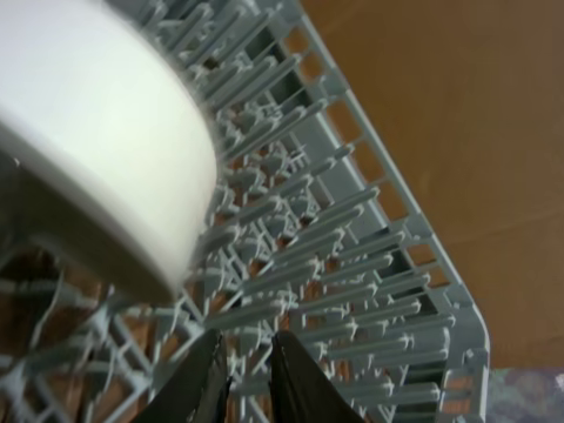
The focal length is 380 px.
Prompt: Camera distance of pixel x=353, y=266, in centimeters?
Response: It's roughly 42.3 centimeters from the lens.

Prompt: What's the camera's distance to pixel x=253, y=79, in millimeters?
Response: 408 millimeters, roughly.

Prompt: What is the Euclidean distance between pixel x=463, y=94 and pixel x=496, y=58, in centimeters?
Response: Roughly 5.4 centimeters.

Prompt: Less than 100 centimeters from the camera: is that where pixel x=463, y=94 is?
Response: yes

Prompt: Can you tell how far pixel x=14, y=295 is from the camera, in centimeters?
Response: 19.7 centimeters or so.

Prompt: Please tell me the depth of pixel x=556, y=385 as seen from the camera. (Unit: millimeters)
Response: Somewhere near 592 millimeters.

